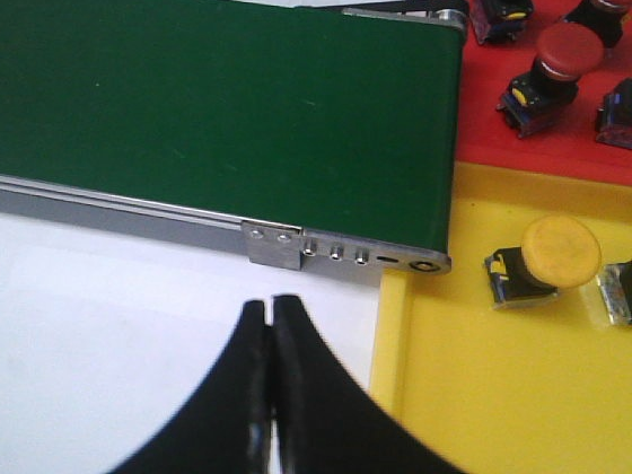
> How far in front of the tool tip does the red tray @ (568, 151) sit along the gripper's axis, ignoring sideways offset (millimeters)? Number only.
273
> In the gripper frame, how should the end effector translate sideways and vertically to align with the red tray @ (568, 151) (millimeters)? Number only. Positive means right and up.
[202, -39]
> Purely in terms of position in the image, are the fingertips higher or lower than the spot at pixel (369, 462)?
Higher
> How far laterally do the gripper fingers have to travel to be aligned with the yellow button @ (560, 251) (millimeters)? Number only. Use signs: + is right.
143
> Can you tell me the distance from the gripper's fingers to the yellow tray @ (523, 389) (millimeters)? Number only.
268
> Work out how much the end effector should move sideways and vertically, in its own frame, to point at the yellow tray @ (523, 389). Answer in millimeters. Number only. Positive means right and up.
[144, -152]
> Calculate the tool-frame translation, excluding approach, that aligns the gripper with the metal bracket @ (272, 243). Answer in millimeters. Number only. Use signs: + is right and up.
[-1, -70]
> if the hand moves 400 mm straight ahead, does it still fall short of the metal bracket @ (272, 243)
No
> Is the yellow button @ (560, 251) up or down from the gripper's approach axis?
down
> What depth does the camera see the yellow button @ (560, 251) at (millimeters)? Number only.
282
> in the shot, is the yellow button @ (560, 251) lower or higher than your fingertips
Higher
